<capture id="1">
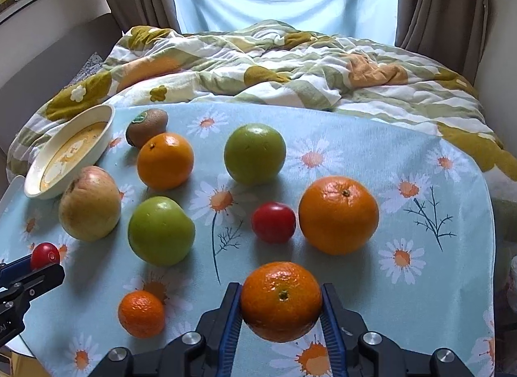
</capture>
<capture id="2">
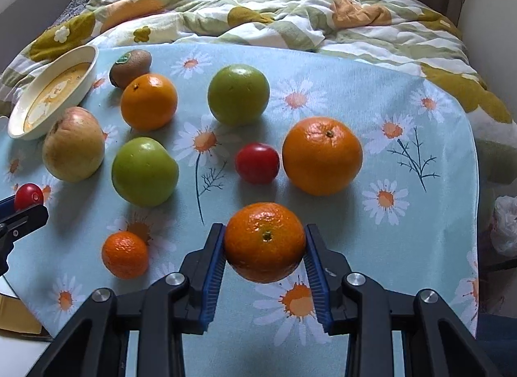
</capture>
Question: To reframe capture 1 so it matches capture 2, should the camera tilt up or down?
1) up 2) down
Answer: 2

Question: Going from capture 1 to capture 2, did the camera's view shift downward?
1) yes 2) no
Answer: 1

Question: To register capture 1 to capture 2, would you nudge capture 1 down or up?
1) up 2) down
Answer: 1

